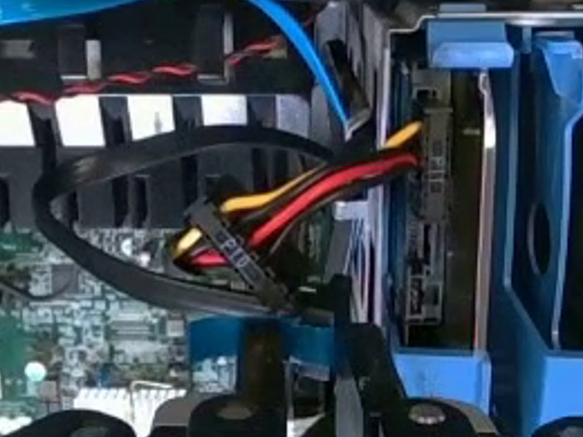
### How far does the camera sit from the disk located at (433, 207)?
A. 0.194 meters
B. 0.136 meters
A. 0.194 meters

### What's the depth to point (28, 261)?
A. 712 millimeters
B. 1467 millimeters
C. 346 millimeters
C. 346 millimeters

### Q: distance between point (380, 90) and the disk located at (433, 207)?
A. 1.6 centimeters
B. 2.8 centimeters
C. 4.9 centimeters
B. 2.8 centimeters

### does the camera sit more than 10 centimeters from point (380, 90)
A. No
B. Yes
B. Yes

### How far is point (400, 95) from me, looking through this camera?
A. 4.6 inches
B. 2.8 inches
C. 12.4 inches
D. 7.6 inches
D. 7.6 inches

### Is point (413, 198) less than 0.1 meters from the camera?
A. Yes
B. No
B. No

